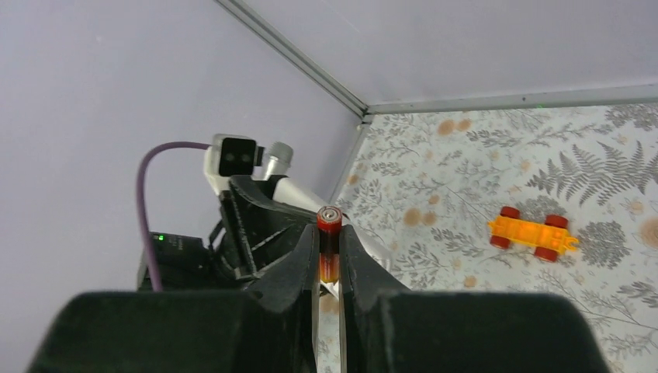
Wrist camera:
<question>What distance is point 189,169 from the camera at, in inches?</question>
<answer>29.0 in.</answer>
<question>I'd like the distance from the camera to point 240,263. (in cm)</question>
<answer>29.3 cm.</answer>
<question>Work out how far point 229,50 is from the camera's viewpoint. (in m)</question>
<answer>0.744 m.</answer>
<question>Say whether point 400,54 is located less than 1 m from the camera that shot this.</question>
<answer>Yes.</answer>
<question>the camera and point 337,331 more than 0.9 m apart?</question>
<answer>No.</answer>
